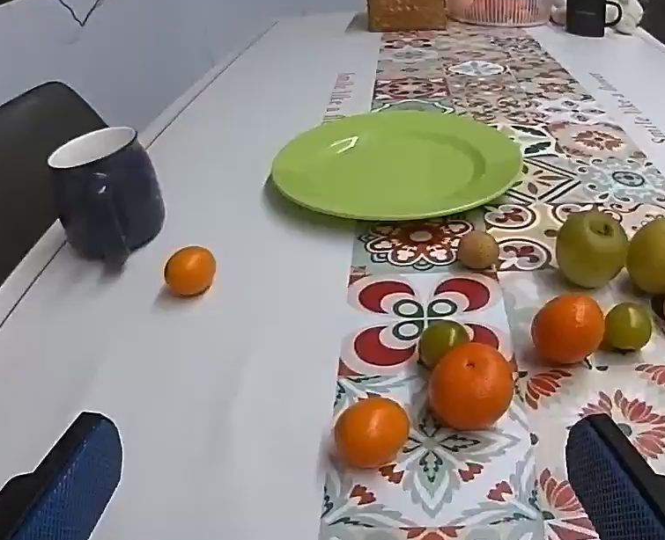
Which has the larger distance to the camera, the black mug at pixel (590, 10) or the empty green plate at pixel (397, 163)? The black mug.
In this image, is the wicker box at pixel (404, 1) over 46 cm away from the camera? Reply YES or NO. YES.
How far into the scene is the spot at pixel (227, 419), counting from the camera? Around 27 cm.
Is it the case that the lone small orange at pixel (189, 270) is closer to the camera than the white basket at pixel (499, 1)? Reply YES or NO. YES.
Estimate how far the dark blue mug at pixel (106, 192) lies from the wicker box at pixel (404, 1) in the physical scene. Around 83 cm.
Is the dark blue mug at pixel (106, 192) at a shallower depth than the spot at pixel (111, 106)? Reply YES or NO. YES.
